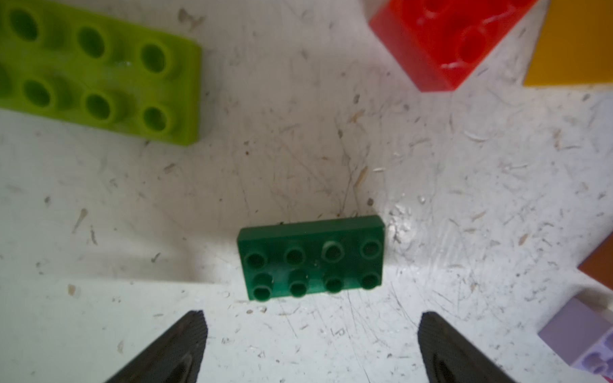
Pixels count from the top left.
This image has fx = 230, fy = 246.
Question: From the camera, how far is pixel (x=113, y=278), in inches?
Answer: It's roughly 4.2 inches from the lens.

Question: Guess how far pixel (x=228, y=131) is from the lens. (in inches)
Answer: I'd estimate 3.5 inches.

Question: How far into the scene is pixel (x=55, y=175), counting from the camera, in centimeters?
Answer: I'd say 9.0 centimeters.

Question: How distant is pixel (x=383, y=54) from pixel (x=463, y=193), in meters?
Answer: ~0.068 meters

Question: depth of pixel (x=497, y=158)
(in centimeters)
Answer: I'd estimate 9.7 centimeters.

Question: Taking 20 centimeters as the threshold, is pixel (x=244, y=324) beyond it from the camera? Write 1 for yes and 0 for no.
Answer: 0

